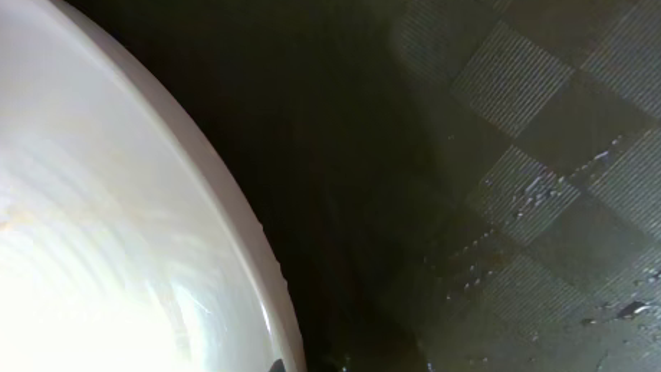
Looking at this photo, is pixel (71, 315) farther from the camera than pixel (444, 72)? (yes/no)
Yes.
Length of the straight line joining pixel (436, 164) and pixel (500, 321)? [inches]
1.2in.
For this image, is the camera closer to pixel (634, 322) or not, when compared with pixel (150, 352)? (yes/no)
Yes.
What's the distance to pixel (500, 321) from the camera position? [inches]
3.3in.
